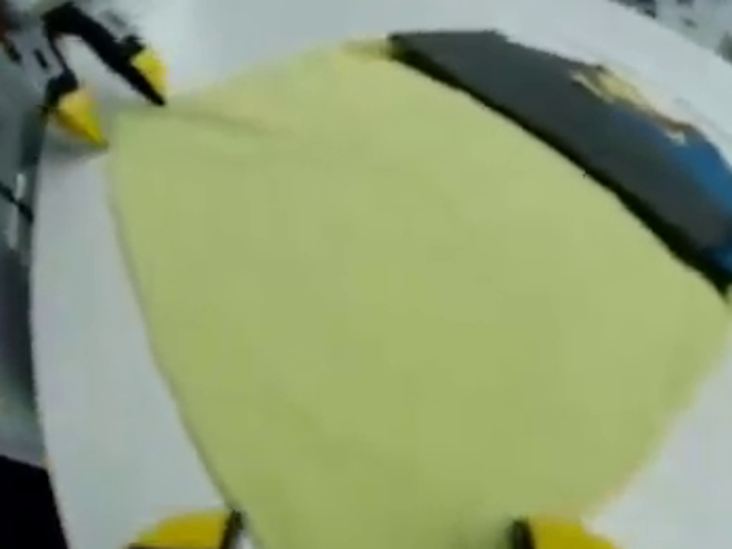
Q: Please tell me whether the spot at pixel (351, 405) or the spot at pixel (391, 522) is farther from the camera.
A: spot at pixel (351, 405)
Q: Please tell me whether the spot at pixel (493, 300) or the spot at pixel (644, 413) is farther from the camera.
A: spot at pixel (493, 300)
Q: Please tell me whether the spot at pixel (265, 143) or the spot at pixel (728, 319) is farther from the camera.
A: spot at pixel (265, 143)
Q: Looking at this photo, what's the depth of the spot at pixel (726, 269) in meters?
A: 0.177
Q: Measure the spot at pixel (726, 269) to the spot at pixel (493, 300), straight line. In meters, please.
A: 0.143
Q: In the actual world, the spot at pixel (728, 319) is how far from the spot at pixel (391, 522) in meters?
A: 0.180
Q: How far apart are the spot at pixel (644, 413) and the spot at pixel (265, 143) in real space, point to point in meters?
A: 0.234
